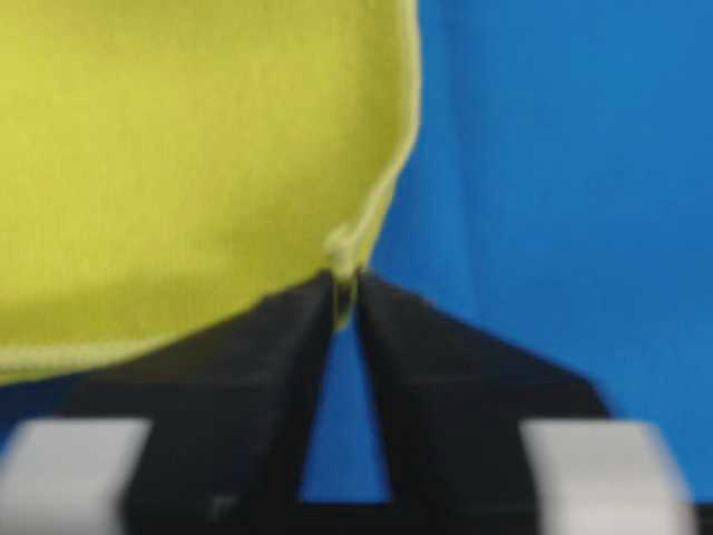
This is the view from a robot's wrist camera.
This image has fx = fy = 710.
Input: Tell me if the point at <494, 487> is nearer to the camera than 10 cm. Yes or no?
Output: Yes
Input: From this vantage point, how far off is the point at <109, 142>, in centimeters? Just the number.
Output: 18.8
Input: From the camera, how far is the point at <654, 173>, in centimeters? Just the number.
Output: 20.8
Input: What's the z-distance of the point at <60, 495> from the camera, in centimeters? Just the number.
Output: 6.3
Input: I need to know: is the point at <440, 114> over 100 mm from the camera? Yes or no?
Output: Yes
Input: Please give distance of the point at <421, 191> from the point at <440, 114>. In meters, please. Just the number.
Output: 0.024
